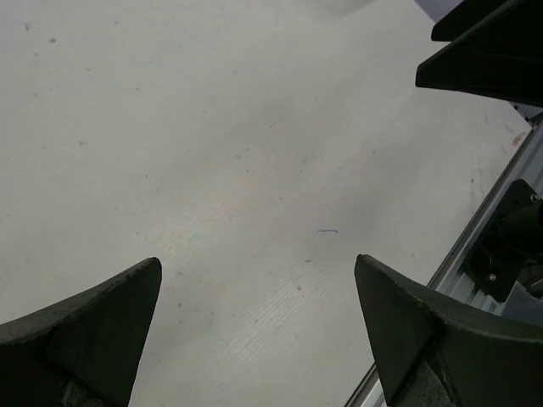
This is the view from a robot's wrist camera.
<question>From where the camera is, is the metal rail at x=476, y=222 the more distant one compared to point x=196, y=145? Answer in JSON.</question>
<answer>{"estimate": true}</answer>
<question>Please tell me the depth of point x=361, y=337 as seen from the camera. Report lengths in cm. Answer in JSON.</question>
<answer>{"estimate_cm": 35.8}</answer>
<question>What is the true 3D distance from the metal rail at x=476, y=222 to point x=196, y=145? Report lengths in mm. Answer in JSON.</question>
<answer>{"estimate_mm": 388}</answer>
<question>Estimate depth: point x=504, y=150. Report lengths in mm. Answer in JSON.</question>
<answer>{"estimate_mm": 531}</answer>
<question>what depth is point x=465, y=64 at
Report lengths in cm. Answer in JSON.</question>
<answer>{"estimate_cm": 19.9}</answer>
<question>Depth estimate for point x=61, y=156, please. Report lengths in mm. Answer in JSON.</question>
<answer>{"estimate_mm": 318}</answer>
